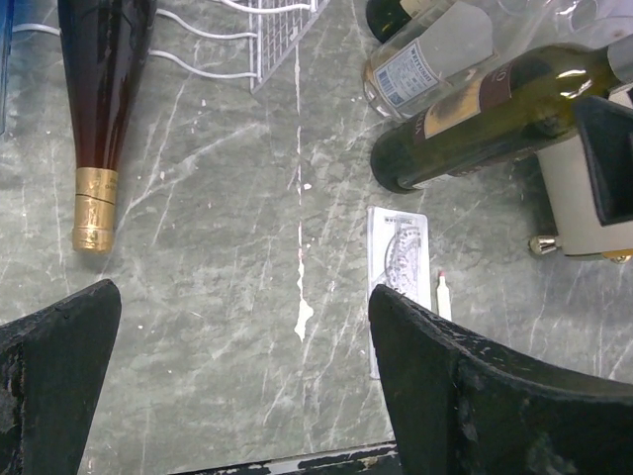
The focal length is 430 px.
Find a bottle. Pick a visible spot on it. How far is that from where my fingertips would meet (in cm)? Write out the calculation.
Where the fingertips would meet: pixel (243, 290), depth ≈ 14.9 cm
Bottle: pixel (504, 118), depth ≈ 32.1 cm
Ahead = object depth - fingertip depth = 32.1 - 14.9 = 17.2 cm
Right of the fingertips ≈ 19.1 cm
Down from the fingertips ≈ -11.0 cm
Total distance = √(ahead² + right² + down²) = √(17.2² + 19.1² + (-11.0)²) = 28.0 cm
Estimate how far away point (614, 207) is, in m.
0.256
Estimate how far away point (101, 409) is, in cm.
32.9
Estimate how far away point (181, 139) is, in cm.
38.5
